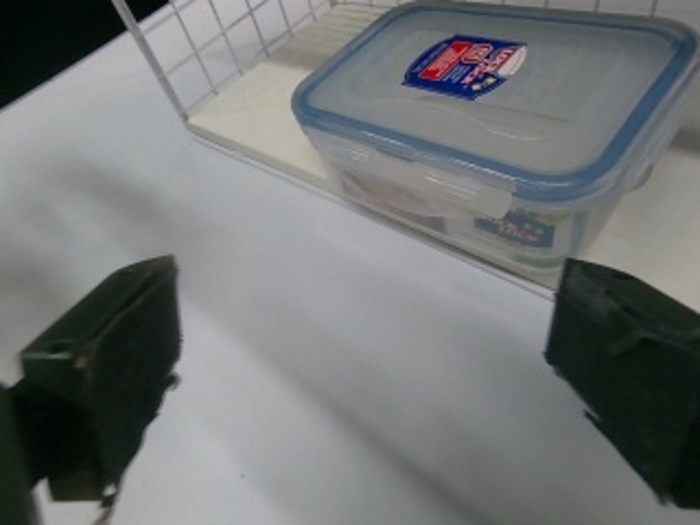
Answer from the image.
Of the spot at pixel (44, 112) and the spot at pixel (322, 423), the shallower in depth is the spot at pixel (322, 423).
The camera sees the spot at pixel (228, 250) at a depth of 23.8cm.
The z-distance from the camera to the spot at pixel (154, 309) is 7.8cm.
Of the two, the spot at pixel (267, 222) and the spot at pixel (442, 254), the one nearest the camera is the spot at pixel (442, 254).
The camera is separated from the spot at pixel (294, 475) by 16.2cm.
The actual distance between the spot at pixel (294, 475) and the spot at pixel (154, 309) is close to 10.7cm.
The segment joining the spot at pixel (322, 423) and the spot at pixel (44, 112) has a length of 38.7cm.
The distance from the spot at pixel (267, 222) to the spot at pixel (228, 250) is 2.5cm.
